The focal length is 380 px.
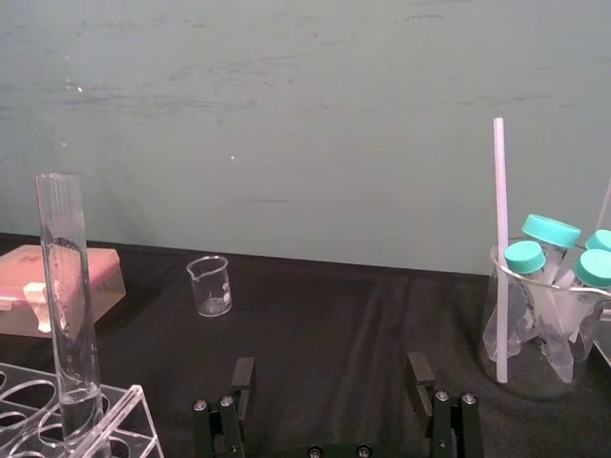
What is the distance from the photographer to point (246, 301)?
1.289 ft

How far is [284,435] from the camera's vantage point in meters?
0.250

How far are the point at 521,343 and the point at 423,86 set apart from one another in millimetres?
464

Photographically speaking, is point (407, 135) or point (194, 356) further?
point (407, 135)

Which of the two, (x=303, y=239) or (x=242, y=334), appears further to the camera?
(x=303, y=239)

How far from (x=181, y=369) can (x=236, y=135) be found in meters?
0.512

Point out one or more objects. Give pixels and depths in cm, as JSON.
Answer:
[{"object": "test tube", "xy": [66, 296], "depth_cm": 17.5}]

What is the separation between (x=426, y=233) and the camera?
0.708 m

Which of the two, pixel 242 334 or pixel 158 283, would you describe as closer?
pixel 242 334

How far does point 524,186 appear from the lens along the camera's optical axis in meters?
0.632

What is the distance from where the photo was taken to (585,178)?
1.979 feet

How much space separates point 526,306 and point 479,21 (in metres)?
0.482

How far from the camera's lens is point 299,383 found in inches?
11.44

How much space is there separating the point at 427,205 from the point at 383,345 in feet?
1.376

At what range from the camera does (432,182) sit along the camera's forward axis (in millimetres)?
666

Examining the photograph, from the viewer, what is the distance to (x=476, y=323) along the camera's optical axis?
343mm

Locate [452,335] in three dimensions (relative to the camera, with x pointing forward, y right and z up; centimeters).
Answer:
(33.2, 12.6, -8.9)

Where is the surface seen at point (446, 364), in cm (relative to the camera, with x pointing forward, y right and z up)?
(30.1, 11.0, -10.4)
